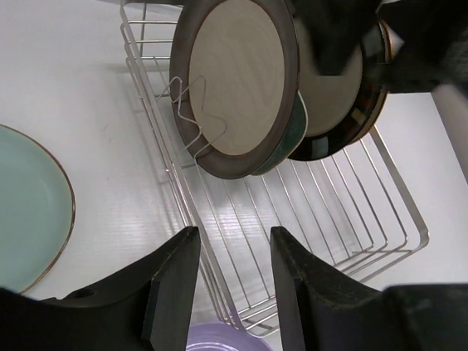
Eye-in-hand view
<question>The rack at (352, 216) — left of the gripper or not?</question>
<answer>No</answer>
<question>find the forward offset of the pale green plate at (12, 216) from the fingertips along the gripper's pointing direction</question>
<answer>11.0 centimeters</answer>
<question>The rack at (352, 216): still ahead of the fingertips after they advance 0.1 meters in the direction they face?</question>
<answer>Yes</answer>
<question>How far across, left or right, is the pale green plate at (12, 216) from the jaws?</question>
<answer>Left by 23.4 centimeters</answer>
